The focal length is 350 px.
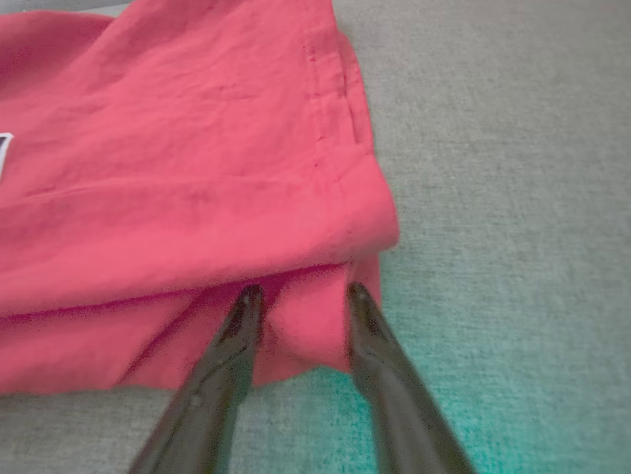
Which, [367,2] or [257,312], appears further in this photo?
[367,2]

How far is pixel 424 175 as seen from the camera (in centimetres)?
14.0

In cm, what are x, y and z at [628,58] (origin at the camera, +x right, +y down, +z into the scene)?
(15.7, -8.9, 17.8)

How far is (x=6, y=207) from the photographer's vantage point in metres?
0.107

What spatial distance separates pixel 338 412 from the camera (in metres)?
0.099

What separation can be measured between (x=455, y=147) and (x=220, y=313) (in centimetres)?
11.2

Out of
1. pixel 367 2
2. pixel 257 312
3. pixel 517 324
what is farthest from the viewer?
pixel 367 2

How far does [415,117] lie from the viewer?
6.19 inches

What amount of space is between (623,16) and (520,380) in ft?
0.763

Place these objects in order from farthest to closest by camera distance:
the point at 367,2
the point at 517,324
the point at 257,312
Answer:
the point at 367,2 > the point at 517,324 > the point at 257,312

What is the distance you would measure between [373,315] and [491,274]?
56mm

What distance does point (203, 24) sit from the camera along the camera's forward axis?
0.172m

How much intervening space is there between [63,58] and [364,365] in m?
0.200

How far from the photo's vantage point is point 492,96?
164mm

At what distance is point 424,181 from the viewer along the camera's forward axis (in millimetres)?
139

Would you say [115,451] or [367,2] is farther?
[367,2]

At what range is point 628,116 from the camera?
15.4cm

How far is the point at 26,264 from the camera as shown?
0.105m

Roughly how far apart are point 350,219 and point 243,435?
6.7cm

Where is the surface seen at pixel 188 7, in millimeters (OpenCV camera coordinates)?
(-63, -113, 170)

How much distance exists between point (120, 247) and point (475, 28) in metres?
0.212

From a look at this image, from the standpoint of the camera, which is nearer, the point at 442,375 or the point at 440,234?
the point at 442,375

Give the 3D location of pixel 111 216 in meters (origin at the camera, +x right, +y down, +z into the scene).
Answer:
(-0.065, -0.006, 0.110)
